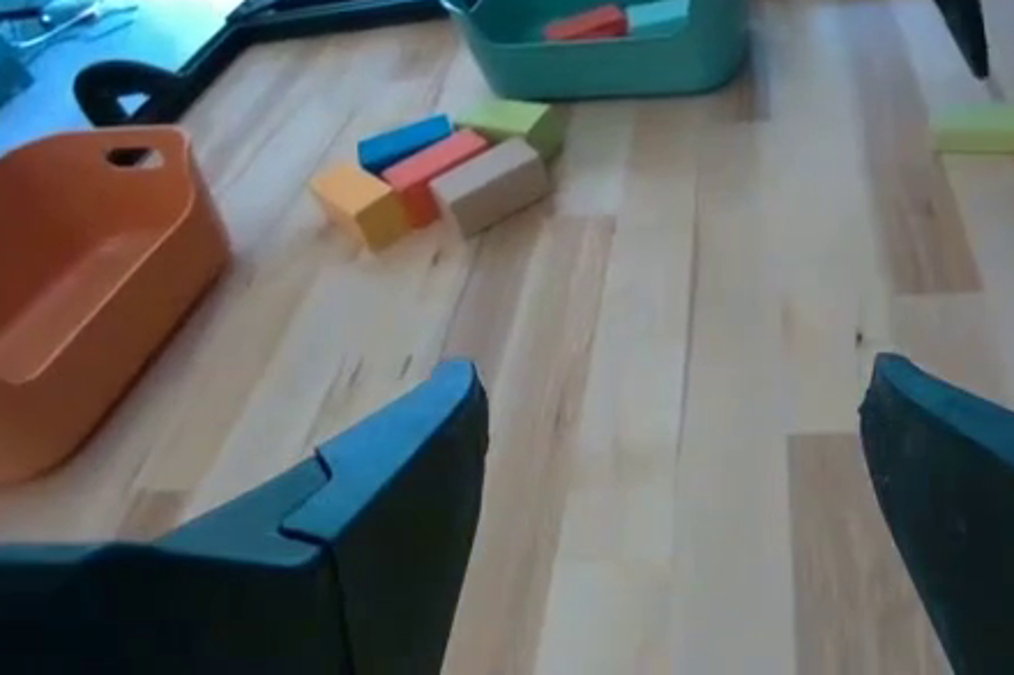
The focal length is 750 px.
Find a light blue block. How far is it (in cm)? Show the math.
Position in the image: (383, 148)
Edge pixels: (359, 163), (448, 119)
Size in the image = sqrt((448 - 359)**2 + (163 - 119)**2) = 99 px
Actual size ~ 6.3 cm
Depth = focal length * actual size / size in the image = 750 * 6.3 / 99 = 47.7 cm
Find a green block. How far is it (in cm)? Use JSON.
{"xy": [989, 130], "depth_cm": 40.2}
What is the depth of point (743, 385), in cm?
32.6
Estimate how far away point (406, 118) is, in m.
0.558
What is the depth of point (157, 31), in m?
3.002
